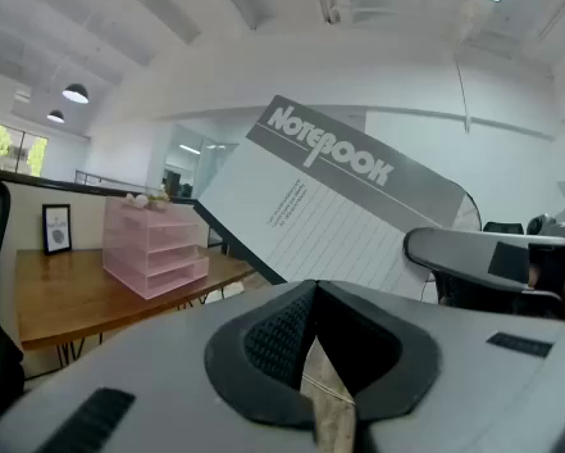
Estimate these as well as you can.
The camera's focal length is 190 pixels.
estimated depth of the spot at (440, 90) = 3.9 ft.
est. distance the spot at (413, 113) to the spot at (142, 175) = 14.0 ft.
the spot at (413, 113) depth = 4.5 ft.
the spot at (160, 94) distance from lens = 8.8 ft.
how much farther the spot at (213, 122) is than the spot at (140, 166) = 2.9 ft.
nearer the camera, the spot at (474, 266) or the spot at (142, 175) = The spot at (474, 266).
